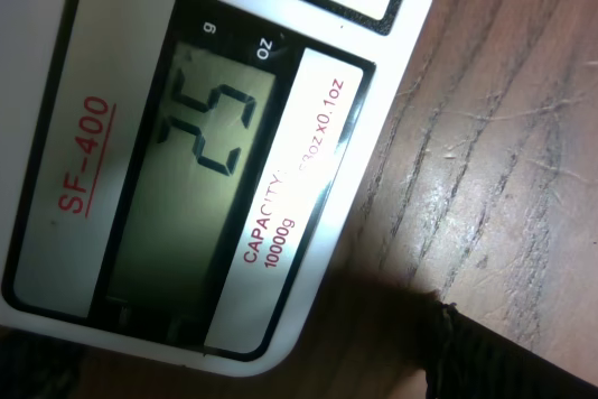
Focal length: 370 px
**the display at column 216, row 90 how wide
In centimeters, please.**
A grasp on the display at column 216, row 90 requires a jaw opening of about 1.9 cm.

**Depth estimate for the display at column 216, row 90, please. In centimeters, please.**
From where the picture was taken, the display at column 216, row 90 is about 7.0 cm away.

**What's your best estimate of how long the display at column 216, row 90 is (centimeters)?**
At its longest, the display at column 216, row 90 measures roughly 5.3 cm.

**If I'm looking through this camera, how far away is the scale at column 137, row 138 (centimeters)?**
The depth of the scale at column 137, row 138 is 7.0 cm.

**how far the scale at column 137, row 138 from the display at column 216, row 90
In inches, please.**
Going straight from the scale at column 137, row 138 to the display at column 216, row 90 covers 0.7 in.

